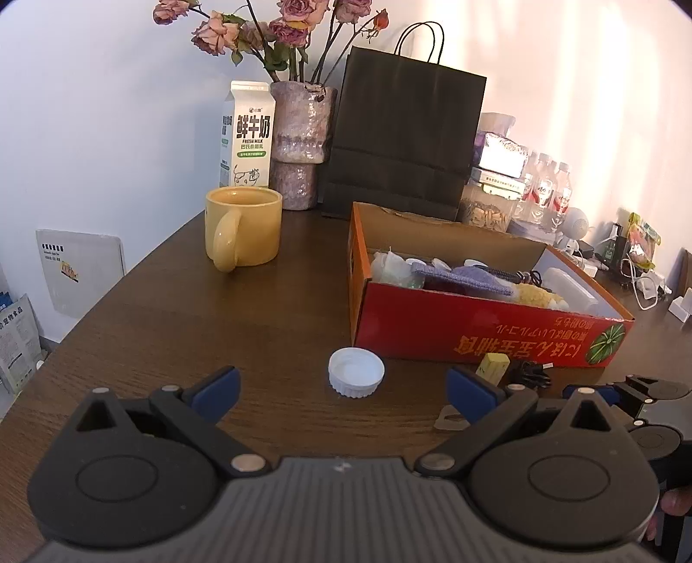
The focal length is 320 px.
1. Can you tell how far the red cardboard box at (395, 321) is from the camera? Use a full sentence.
Seen from the camera, the red cardboard box at (395, 321) lies at a depth of 24.8 centimeters.
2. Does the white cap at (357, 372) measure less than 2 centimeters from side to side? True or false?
False
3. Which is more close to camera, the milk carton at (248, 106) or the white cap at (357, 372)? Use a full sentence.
Between the milk carton at (248, 106) and the white cap at (357, 372), the one more in the foreground is the white cap.
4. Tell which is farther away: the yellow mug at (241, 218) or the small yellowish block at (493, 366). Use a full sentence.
When the yellow mug at (241, 218) and the small yellowish block at (493, 366) are compared by camera distance, the farther is the yellow mug.
